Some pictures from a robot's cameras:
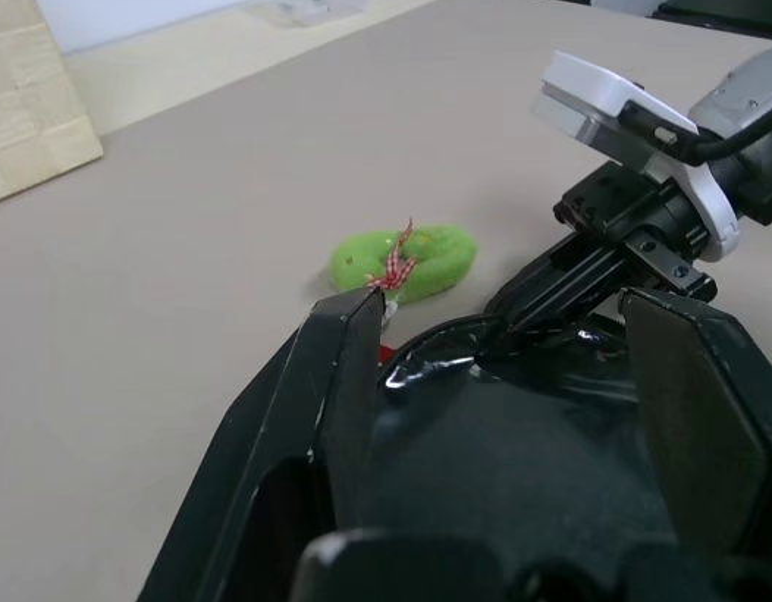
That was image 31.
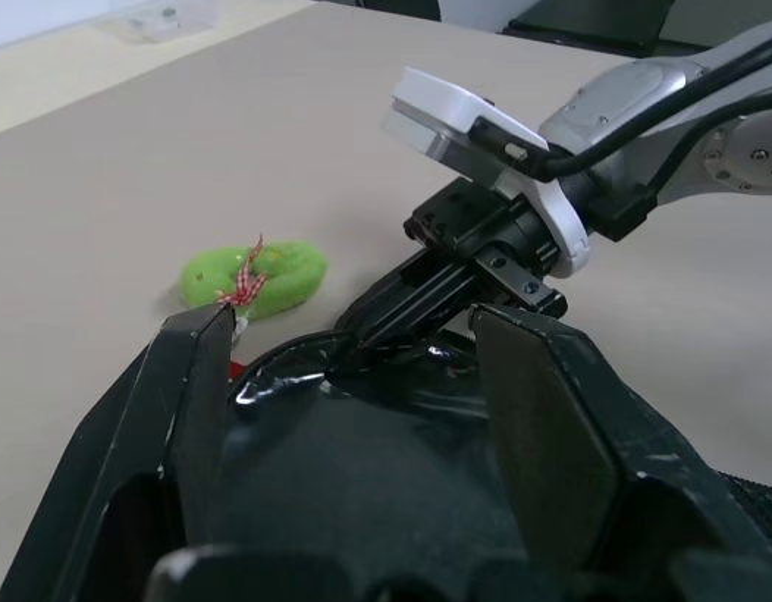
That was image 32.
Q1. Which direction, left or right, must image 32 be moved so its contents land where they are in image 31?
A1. Right.

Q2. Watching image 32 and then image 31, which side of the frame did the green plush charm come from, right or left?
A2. Left.

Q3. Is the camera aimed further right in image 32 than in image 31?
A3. Yes.

